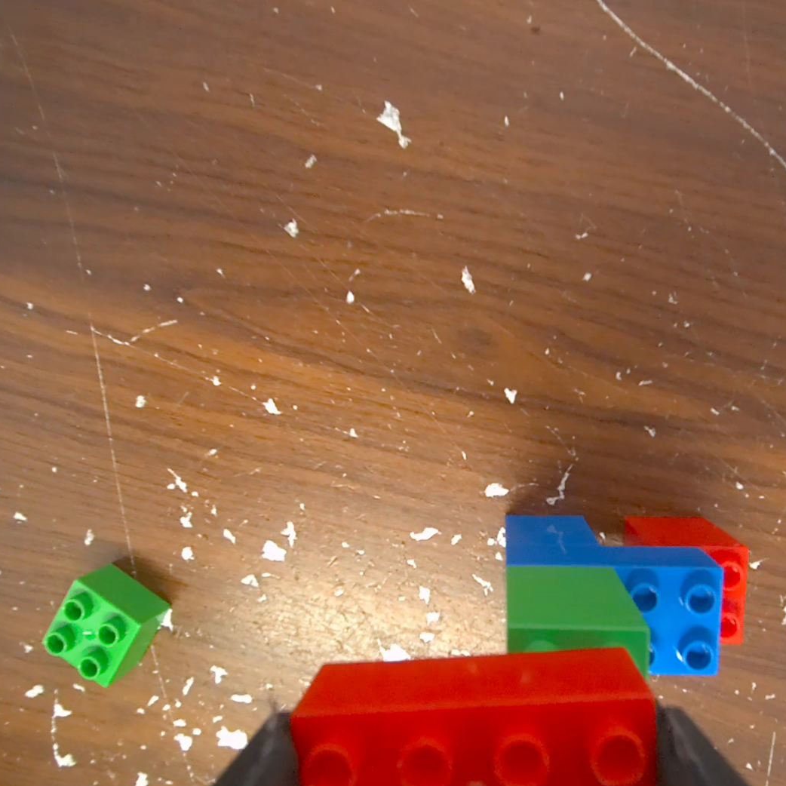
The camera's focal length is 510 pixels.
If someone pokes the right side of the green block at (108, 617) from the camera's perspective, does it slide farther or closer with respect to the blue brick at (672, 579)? Farther
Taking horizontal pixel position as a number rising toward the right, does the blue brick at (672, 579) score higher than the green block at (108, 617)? Yes
